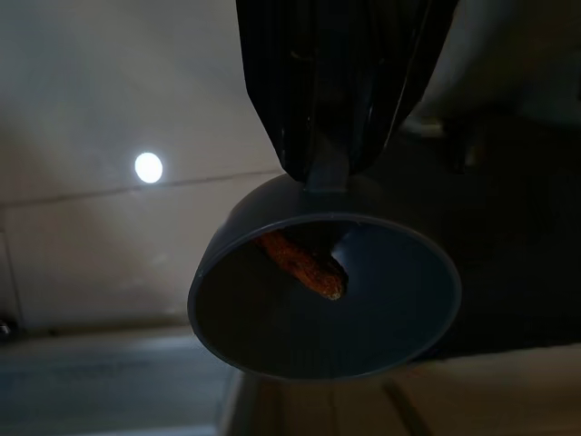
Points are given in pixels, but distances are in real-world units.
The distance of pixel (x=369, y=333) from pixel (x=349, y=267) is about 2.9 cm.
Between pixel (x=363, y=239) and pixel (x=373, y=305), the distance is 2.8 cm.
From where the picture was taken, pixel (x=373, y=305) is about 15.1 cm away.
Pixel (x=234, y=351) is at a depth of 13.1 cm.
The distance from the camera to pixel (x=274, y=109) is 7.5 cm.
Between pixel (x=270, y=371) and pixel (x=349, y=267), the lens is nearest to pixel (x=270, y=371).
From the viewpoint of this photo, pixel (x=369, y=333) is 14.7 cm away.
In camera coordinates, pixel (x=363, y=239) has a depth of 15.4 cm.
